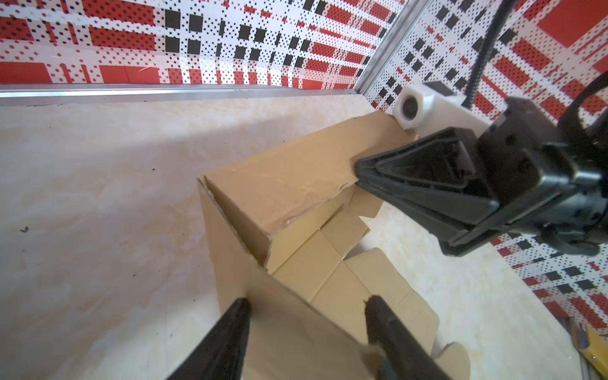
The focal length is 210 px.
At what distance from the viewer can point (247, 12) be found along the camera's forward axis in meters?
0.341

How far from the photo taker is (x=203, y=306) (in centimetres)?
19.3

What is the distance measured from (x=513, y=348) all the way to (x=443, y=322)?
0.156 metres

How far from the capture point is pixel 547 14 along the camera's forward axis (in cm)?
39.8

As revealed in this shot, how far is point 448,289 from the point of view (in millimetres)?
349

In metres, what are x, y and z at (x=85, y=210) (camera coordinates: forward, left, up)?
(0.192, 0.201, -0.019)

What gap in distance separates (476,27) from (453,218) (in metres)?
0.557

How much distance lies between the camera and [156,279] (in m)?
0.188

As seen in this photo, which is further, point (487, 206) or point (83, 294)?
point (83, 294)

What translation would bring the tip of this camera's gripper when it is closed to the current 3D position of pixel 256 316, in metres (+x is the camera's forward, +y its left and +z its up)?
(0.004, 0.023, -0.004)

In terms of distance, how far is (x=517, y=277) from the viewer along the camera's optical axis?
46.7cm

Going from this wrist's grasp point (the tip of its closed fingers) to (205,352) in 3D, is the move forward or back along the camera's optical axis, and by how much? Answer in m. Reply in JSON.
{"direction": "back", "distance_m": 0.031}

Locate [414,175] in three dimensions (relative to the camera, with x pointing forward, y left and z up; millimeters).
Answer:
(160, -79, 8)

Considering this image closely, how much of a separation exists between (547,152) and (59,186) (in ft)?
1.161

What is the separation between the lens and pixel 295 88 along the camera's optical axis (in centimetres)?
50.0

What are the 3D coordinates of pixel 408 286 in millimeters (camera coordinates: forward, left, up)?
(308, -143, -133)

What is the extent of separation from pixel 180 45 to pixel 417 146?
0.365 meters

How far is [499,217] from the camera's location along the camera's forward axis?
11.5cm

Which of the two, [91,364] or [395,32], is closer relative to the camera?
[91,364]

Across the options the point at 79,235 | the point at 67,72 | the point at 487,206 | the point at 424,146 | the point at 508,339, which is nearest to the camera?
the point at 487,206

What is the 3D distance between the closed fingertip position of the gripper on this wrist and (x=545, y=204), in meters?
0.122

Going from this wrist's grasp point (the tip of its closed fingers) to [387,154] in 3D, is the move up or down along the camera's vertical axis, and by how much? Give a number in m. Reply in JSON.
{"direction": "up", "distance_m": 0.072}

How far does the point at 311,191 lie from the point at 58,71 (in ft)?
1.187

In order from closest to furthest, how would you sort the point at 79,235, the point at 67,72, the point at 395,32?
1. the point at 79,235
2. the point at 67,72
3. the point at 395,32

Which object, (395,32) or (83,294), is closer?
(83,294)

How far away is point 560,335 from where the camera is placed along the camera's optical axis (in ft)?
1.397

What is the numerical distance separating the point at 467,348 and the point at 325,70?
22.52 inches
